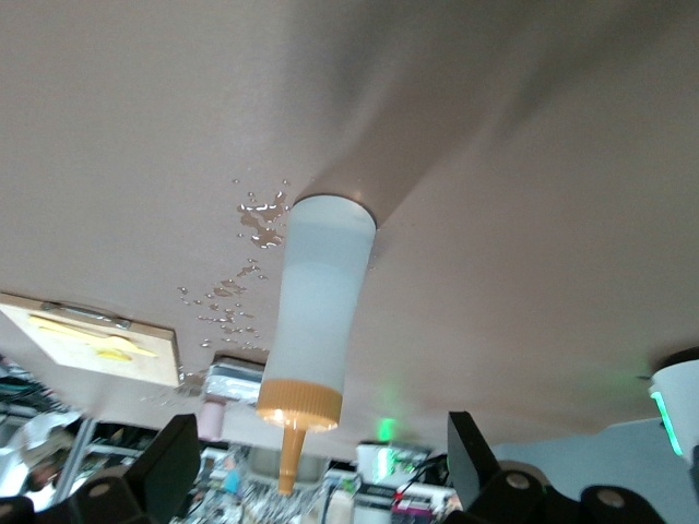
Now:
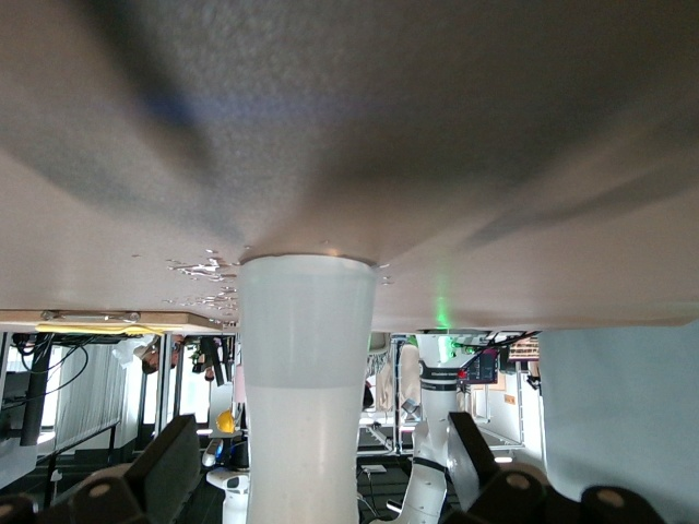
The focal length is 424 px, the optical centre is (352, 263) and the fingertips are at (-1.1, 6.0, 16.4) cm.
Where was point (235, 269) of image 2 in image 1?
[282, 219]
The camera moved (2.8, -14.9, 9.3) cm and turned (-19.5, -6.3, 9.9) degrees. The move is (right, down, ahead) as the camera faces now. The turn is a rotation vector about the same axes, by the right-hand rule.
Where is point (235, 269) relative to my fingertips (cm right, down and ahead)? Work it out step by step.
In image 1: (282, 219)
Lens distortion: small
With the camera's turn undone = (282, 219) rotated by (19.5, 6.3, -9.9) degrees = (305, 74)
Parallax in y = 74 - 269 = -195 px
Pixels from centre = 74 - 263 = -189 px
Depth = (focal length * move down - pixels from centre * move ahead) / parallax = (424 * (-14.9) - (-189) * 9.3) / (-195) = (-6317.6 - (-1757.7)) / (-195) = -4559.9 / (-195) = 23.4 cm
Right of the camera = (x - centre x) * depth / focal length = (235 - 352) * 23.4 / 424 = -6.5 cm
Down from the camera = (y - centre y) * depth / focal length = (269 - 263) * 23.4 / 424 = 0.3 cm
Offset = (right, down, depth) - fingertips = (-6.5, 0.3, 23.4) - (-1.1, 6.0, 16.4) = (-5.4, -5.7, 7.0) cm
Between the fingers? no
